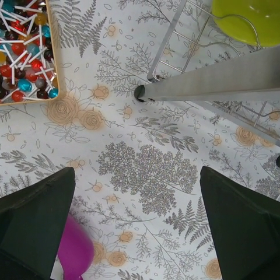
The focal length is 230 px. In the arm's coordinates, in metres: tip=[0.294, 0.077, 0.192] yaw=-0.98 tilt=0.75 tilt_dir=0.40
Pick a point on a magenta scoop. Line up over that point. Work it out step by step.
Magenta scoop: at (76, 252)
Where the gripper would land: (117, 138)
Gap right in the image ≈ -0.058 m
Gap up in the image ≈ -0.139 m
Image right, in the arm's axes = (cos(yaw), sin(yaw)) = (cos(-0.98), sin(-0.98)) = (0.557, -0.830)
Image up, in the arm's axes = (-sin(yaw), cos(yaw)) = (0.830, 0.557)
Move = gap right * image right + gap up * image up = -0.058 * (0.557, -0.830) + (-0.139) * (0.830, 0.557) = (-0.148, -0.029) m
Target = tip + move = (0.294, 0.077) + (-0.148, -0.029) = (0.146, 0.048) m
Distance to move = sqrt((-0.148)^2 + (-0.029)^2) = 0.151 m
Lined up already (within 0.02 m)? 0.151 >= 0.02, so no
